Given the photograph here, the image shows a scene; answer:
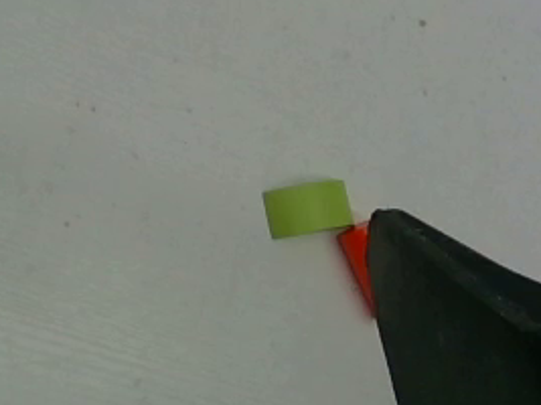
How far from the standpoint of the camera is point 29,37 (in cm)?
36.2

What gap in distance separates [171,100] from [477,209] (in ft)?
0.68

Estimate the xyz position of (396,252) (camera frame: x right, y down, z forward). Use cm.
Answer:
(2.1, 0.8, 14.0)

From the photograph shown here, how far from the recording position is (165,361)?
36.7 centimetres

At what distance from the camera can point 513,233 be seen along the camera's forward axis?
1.658ft

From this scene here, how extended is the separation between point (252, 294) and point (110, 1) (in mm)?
164

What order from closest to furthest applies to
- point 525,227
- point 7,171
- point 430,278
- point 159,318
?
point 430,278, point 7,171, point 159,318, point 525,227

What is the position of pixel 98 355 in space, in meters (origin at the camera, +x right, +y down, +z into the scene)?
(-0.077, 0.068, 0.350)

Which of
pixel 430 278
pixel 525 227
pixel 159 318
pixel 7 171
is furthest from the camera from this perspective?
pixel 525 227

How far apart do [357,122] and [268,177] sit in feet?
0.24

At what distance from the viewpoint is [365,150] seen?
1.501 feet

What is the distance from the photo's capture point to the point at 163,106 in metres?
0.39

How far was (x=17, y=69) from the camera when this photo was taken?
35.6 cm

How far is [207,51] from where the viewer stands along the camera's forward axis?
1.360 ft

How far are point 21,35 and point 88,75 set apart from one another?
0.123ft

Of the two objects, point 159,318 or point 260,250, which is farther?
point 260,250

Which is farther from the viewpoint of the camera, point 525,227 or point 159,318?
point 525,227

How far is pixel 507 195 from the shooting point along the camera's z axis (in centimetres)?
51.0

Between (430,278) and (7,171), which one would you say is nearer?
(430,278)

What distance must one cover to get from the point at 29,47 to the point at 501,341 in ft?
1.02

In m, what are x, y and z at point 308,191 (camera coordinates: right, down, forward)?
(0.019, -0.006, 0.416)

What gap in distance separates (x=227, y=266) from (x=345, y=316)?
2.86 inches

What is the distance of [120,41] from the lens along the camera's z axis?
0.39 m
